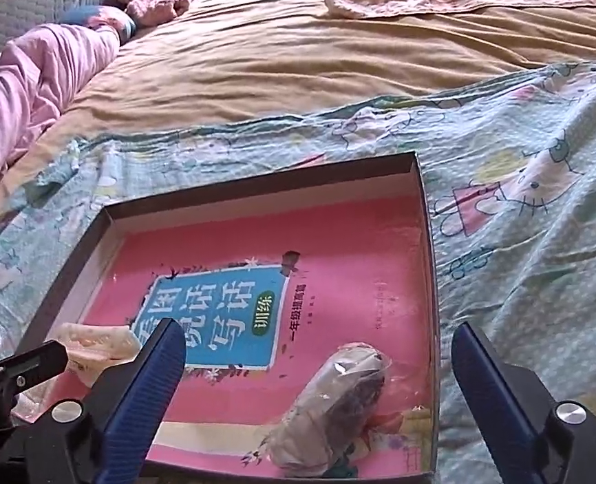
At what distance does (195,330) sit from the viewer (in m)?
0.29

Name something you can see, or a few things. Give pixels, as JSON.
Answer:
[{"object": "shallow dark box", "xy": [429, 317]}]

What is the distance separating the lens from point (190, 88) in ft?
2.23

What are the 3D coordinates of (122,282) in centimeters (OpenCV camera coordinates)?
(-15.9, 3.8, 35.8)

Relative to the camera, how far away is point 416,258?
27.6 centimetres

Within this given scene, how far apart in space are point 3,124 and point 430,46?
84.0cm

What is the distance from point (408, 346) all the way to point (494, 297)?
59 mm

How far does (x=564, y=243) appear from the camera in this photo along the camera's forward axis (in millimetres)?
227

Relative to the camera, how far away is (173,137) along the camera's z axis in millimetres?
550

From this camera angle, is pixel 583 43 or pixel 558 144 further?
pixel 583 43

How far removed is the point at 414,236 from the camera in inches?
11.38

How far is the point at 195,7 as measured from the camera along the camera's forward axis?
1323mm

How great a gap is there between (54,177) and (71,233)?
0.615 ft

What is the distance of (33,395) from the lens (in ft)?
0.91

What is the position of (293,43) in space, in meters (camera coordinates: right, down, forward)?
(-0.010, -0.344, 0.678)

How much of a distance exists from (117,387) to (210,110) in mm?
541

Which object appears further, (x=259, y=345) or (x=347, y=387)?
(x=259, y=345)

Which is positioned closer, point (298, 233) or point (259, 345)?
point (259, 345)
